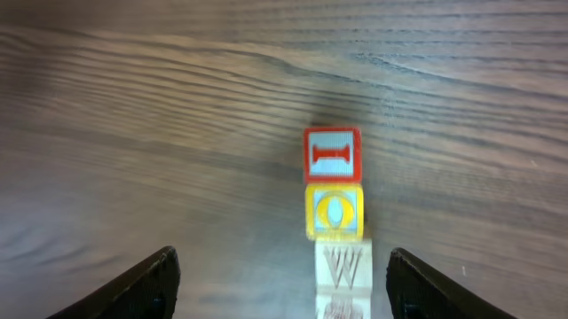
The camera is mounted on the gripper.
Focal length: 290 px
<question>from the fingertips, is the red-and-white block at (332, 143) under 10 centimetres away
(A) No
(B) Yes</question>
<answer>(B)</answer>
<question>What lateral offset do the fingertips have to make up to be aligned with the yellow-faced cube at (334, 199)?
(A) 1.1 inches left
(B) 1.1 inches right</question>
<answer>(B)</answer>
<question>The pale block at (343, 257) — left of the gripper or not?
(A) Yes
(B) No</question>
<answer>(B)</answer>
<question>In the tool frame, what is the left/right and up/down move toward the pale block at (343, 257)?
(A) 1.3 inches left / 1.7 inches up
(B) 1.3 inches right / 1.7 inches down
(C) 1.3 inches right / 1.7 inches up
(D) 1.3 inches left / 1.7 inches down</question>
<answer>(B)</answer>
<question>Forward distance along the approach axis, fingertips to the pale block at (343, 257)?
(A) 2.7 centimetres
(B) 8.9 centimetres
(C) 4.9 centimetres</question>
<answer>(C)</answer>
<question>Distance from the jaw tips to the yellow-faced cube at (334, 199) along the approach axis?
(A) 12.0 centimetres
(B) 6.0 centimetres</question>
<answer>(B)</answer>
